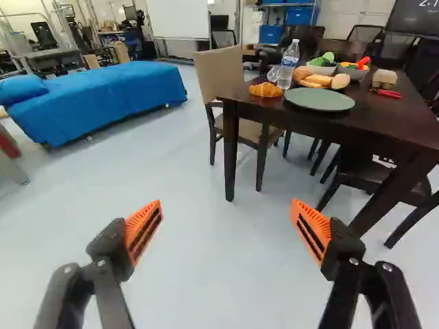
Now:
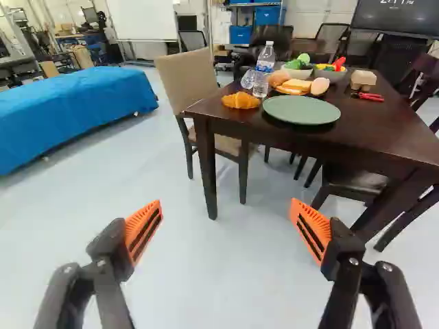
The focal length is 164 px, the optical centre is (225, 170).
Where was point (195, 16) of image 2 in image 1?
[227, 16]
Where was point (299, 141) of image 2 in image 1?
[314, 125]
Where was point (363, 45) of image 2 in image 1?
[398, 49]
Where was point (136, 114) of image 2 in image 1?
[167, 105]
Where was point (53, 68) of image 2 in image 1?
[95, 61]
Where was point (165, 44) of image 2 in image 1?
[197, 42]
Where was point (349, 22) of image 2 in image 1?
[384, 24]
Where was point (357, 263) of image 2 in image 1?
on the gripper
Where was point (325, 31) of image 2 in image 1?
[357, 32]
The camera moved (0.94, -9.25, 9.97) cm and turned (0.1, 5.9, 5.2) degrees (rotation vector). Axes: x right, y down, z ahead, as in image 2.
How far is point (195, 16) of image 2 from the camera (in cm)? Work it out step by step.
In image 1: (227, 16)
Lens distortion: small
Corrected for the turn = (227, 16) rotated by (-0.1, -5.9, -5.2) degrees = (196, 16)
Disparity in x = 196 - 195 = 1 px, too small to triangulate
Depth by eye ≈ 362.3 cm
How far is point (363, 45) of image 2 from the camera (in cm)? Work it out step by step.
In image 1: (398, 49)
Lens distortion: too large to triangulate
Depth by eye ≈ 268.1 cm
